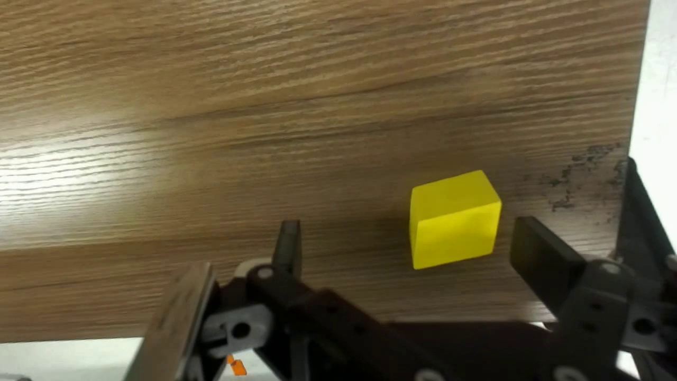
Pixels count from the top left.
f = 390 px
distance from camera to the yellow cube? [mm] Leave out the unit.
229

